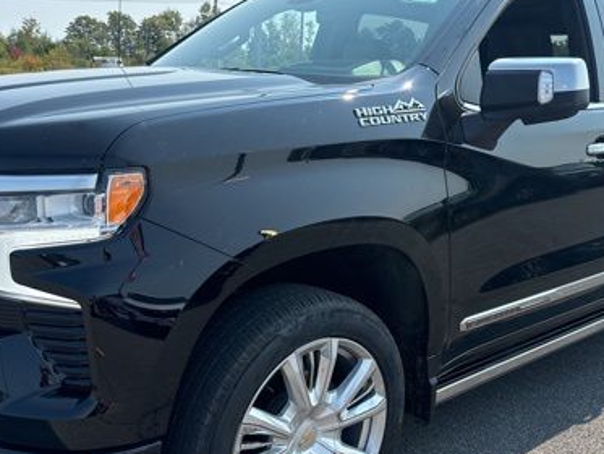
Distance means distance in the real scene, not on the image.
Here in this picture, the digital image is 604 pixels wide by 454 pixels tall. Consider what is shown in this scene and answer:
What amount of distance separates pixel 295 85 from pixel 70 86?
2.30 feet

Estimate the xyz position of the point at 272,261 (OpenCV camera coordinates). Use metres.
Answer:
(-0.08, 0.10, 2.21)

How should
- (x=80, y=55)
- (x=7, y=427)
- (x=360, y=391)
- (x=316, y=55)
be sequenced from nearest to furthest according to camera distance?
(x=7, y=427) < (x=360, y=391) < (x=316, y=55) < (x=80, y=55)

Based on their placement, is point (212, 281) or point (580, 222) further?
point (580, 222)

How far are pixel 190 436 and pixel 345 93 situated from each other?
3.71ft

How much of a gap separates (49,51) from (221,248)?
49497 millimetres

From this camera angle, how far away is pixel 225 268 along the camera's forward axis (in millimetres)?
2070

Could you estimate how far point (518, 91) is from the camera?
8.61 feet

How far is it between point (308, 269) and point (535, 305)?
1150 mm

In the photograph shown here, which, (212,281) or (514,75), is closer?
(212,281)

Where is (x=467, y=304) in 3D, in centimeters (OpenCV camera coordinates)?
(60, 28, 285)

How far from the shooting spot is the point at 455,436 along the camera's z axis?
340 cm

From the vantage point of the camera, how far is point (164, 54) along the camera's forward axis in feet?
12.7

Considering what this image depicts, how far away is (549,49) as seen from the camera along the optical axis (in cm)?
345

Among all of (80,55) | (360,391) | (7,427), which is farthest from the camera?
(80,55)

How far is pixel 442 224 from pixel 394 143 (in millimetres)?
341

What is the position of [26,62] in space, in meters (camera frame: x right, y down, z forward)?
(-13.18, -7.85, 39.16)

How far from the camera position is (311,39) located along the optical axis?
10.8ft

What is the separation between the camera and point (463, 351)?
297 centimetres

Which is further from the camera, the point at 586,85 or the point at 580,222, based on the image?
the point at 580,222

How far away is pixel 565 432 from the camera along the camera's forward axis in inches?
137

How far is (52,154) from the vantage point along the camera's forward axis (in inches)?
76.5

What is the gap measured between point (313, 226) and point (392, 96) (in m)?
0.57
